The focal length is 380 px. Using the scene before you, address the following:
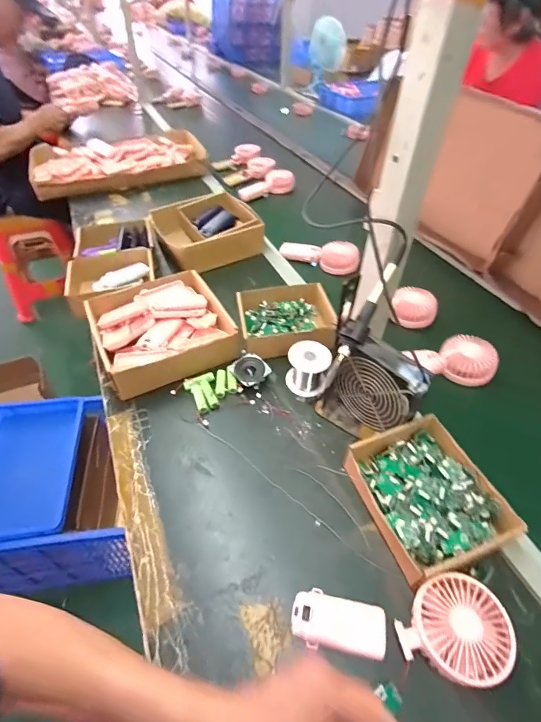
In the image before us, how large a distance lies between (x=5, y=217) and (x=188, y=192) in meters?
0.838

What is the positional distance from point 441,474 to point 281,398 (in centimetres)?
24.7

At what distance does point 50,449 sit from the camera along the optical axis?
0.989 m

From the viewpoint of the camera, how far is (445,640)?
354 millimetres

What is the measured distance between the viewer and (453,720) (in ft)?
1.140

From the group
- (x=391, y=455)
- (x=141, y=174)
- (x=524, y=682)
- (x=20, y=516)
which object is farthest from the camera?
(x=141, y=174)

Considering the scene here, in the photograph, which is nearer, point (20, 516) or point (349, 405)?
point (349, 405)

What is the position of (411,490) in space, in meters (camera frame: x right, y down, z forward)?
(0.177, 0.162, 0.475)

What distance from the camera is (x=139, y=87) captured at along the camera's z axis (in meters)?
1.719

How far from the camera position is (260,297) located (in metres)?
0.715

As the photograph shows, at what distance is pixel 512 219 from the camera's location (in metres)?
0.728

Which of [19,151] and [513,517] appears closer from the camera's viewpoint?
[513,517]

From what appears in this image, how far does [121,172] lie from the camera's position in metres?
1.092

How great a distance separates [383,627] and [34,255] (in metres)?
1.795

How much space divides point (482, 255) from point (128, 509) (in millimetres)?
799

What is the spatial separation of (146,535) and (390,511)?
293mm

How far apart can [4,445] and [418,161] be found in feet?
3.534

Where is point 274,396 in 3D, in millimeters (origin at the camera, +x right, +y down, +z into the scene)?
(7, 56, 601)

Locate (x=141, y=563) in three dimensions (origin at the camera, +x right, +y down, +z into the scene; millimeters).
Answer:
(-148, 231, 432)

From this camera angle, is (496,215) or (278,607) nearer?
(278,607)

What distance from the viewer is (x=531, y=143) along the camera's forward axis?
665mm

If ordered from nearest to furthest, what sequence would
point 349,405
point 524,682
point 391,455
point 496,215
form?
point 524,682 < point 391,455 < point 349,405 < point 496,215

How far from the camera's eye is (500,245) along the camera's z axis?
2.476 feet
